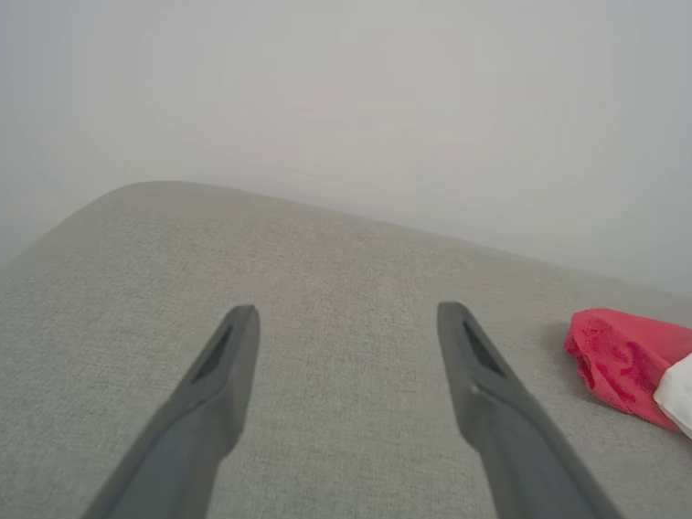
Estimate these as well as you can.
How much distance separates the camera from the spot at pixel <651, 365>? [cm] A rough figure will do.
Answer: It's 30 cm away.
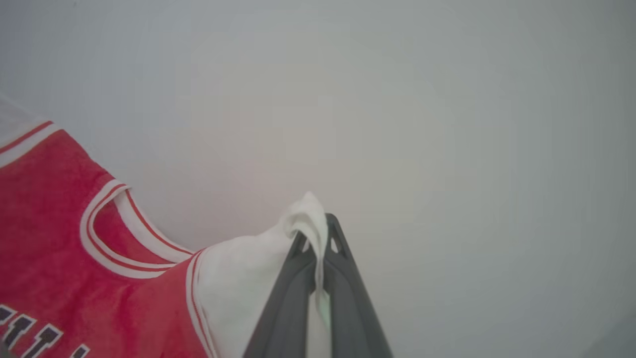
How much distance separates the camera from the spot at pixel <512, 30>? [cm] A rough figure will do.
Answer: It's 23 cm away.
